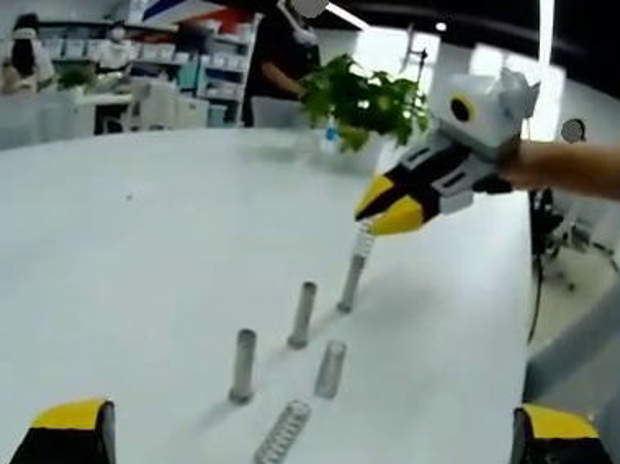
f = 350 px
**Estimate the distance from the camera to the spot at x=59, y=368.**
18.9 centimetres.

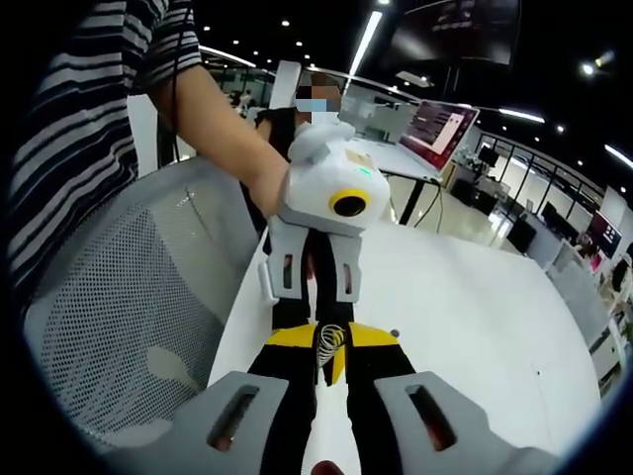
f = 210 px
**Estimate the distance from the camera to the spot at x=417, y=149.**
62.7 centimetres.

